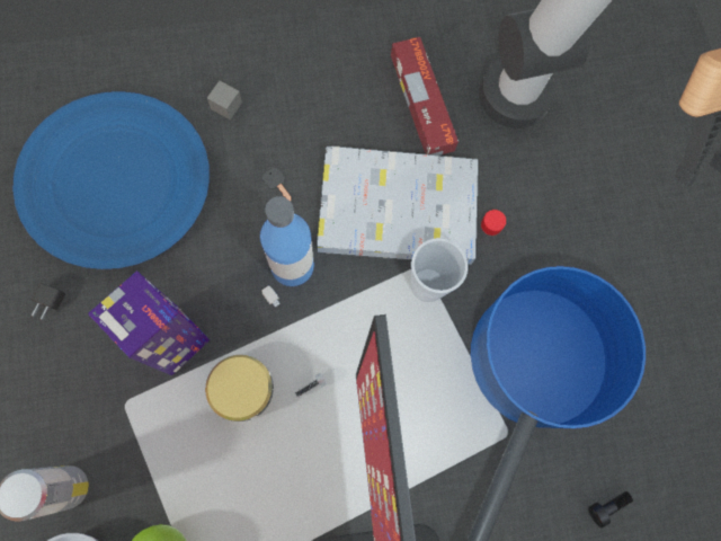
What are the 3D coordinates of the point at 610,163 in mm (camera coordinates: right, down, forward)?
(383, -163, 997)

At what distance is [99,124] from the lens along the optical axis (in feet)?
3.186

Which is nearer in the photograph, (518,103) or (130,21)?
(518,103)

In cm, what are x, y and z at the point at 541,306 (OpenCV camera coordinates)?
(25.8, 5.1, 93.0)

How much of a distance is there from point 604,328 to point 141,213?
668mm

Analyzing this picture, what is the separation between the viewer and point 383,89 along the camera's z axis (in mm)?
1013

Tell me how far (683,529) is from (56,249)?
924mm

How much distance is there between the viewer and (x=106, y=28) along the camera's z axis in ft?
6.223

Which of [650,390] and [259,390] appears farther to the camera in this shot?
[650,390]

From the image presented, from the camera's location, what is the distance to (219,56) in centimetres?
101.6

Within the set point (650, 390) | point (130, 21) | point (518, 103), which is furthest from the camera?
point (130, 21)

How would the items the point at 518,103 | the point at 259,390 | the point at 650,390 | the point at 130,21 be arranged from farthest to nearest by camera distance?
the point at 130,21 > the point at 518,103 > the point at 650,390 > the point at 259,390

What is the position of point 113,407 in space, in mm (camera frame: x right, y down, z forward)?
(-324, 180, 879)

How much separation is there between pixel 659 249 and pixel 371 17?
1.873 feet

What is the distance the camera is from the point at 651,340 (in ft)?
3.049

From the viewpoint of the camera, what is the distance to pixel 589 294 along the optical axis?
2.884 ft

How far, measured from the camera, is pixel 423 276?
934mm

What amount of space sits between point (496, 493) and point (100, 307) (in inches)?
18.95

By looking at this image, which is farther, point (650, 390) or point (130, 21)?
point (130, 21)

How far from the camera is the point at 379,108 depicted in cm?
100.5

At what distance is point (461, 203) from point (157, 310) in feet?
1.469

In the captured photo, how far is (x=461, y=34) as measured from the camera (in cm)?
104.4

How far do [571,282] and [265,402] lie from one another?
1.423 ft
